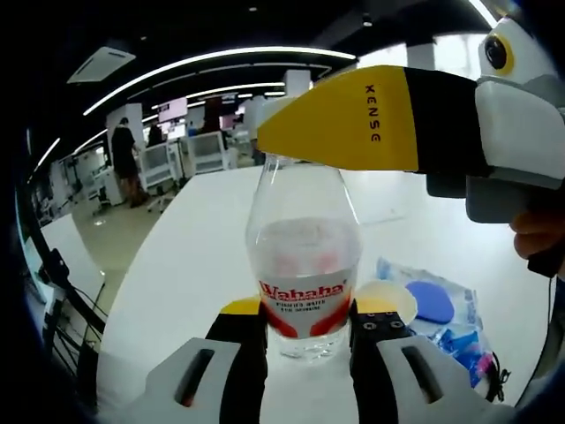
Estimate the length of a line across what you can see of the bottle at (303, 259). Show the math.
Actual size ≈ 4.7 cm
Opposite edges: (248, 250), (356, 268)
Size in the image = √((356 − 248)² + (268 − 250)²) = 109 px
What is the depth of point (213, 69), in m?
3.143
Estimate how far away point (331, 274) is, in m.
0.072
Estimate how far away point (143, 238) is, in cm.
155.8
